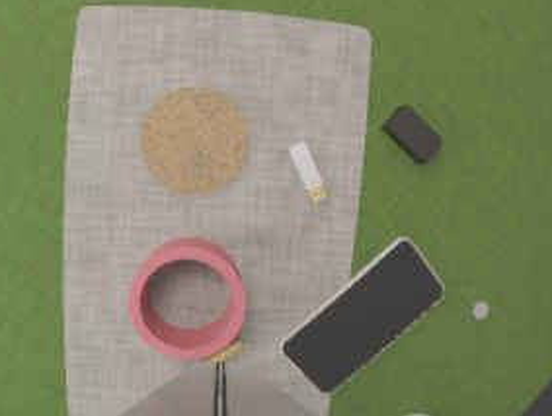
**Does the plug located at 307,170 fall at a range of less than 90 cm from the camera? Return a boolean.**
True

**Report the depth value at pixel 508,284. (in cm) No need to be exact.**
Close to 46 cm.

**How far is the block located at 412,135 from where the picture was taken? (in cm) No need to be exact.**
Approximately 40 cm.

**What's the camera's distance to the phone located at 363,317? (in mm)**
Maybe 429 mm.

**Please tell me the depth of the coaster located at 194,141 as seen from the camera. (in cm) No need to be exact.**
Close to 40 cm.

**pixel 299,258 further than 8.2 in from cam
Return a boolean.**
True

